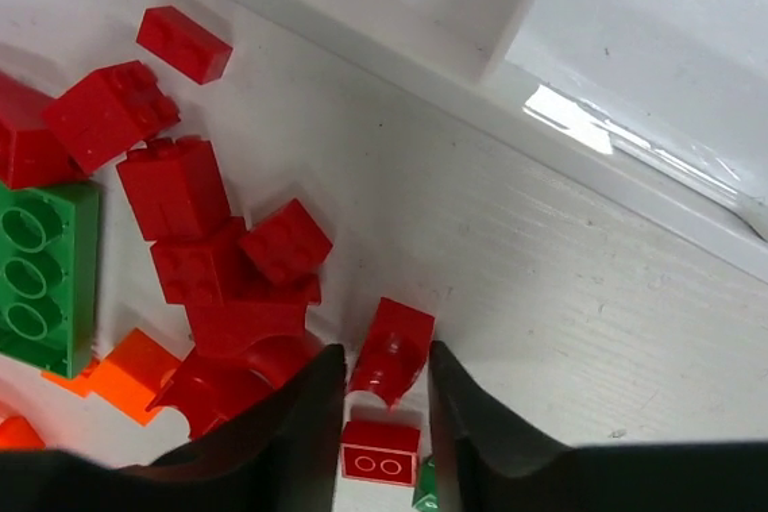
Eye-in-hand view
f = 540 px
If something is placed just left of the green lego seen at <424, 500> in the picture, is it on the side of the green lego seen at <424, 500> that faces the red lego seen at <169, 34>?

yes

If the robot must leave behind whichever item appears nearer the bottom of the photo, which of the orange brick seen at <130, 376> or the green lego seen at <424, 500> does it take?

the orange brick

If a waterline drawn on the image rose steadily from its bottom edge, which of the green lego seen at <424, 500> or the green brick seen at <34, 237> would it reach first?

the green lego

If someone at the camera is told to take the leftmost of the two, which do they pick, the orange brick seen at <130, 376> or the green lego seen at <424, 500>?

the orange brick

Would a left-to-right scan of this photo reach the green brick seen at <34, 237> before the red lego seen at <169, 34>?

yes

